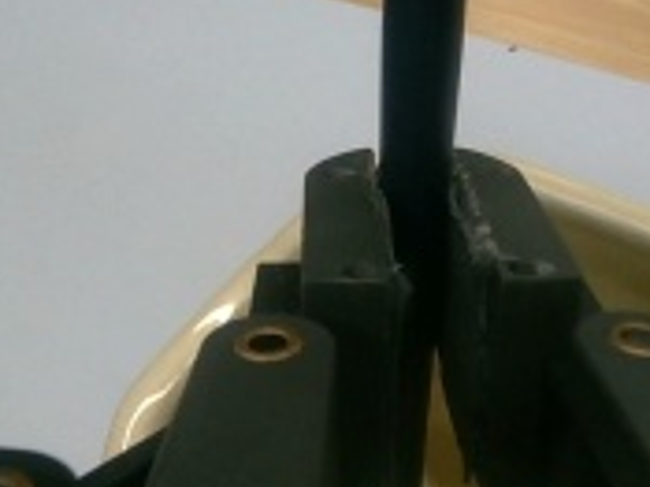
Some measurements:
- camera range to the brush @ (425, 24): 3.6 inches
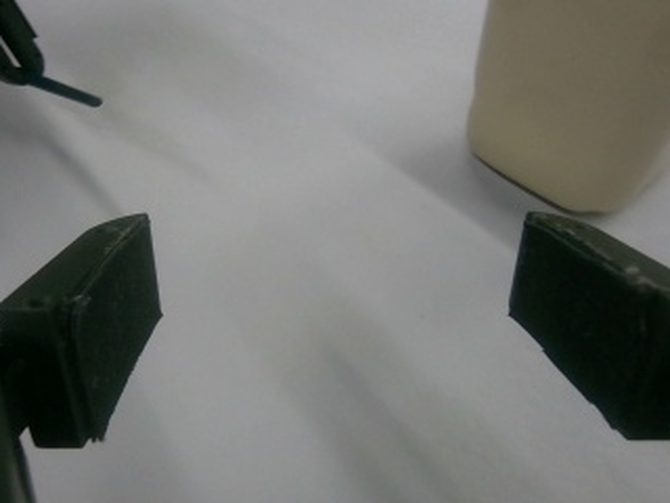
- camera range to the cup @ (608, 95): 6.5 inches
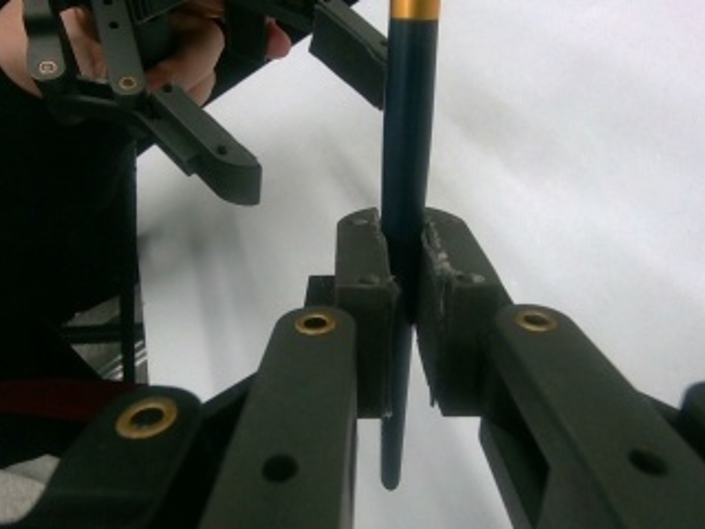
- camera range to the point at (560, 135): 9.1 inches
